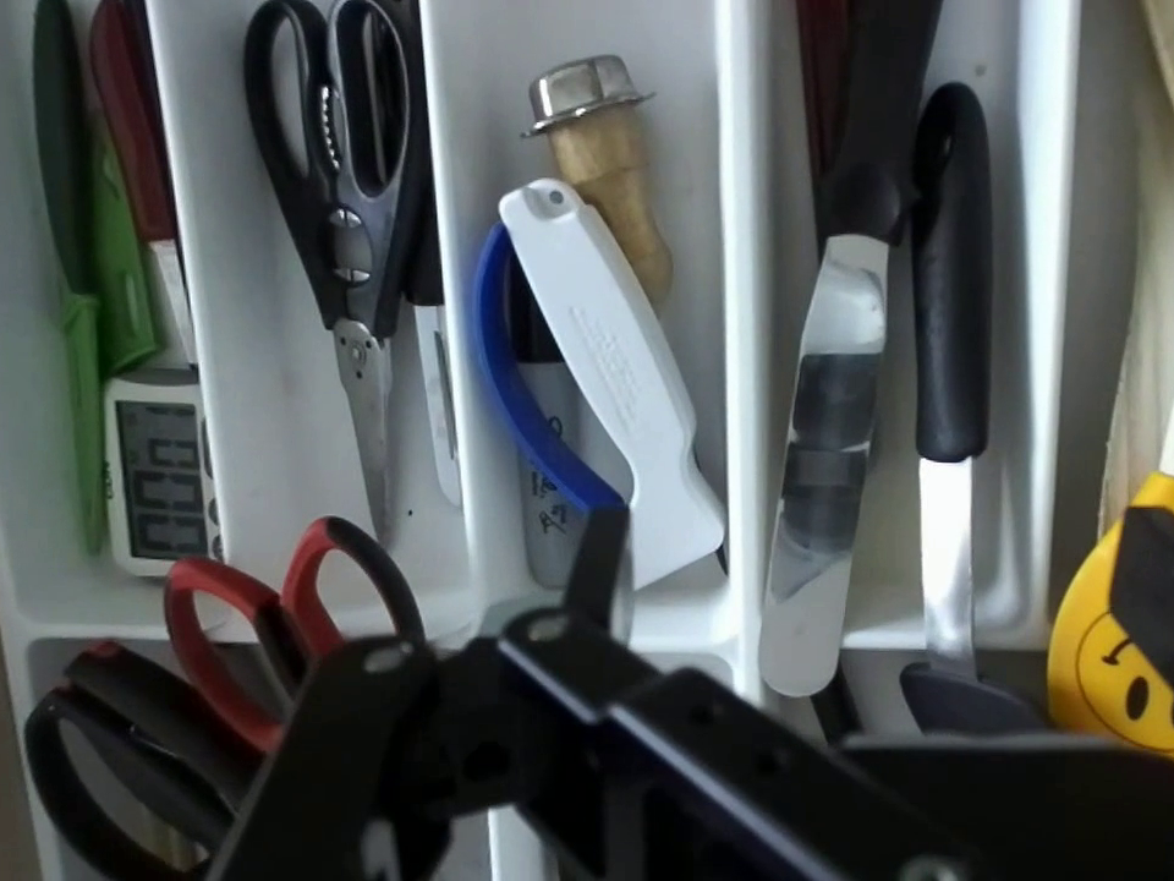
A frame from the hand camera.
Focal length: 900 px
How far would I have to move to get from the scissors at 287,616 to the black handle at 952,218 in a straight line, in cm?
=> The estimated distance from the black handle at 952,218 to the scissors at 287,616 is 25.9 centimetres.
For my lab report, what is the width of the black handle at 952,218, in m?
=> A gripper closing on the black handle at 952,218 needs an opening of about 0.024 metres.
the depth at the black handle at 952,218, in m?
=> In this image, the depth of the black handle at 952,218 is roughly 0.287 metres.
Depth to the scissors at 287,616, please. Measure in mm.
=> In camera coordinates, the scissors at 287,616 has a depth of 309 millimetres.
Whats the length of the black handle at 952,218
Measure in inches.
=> The true length of the black handle at 952,218, not its pixel size, is 4.8 inches.
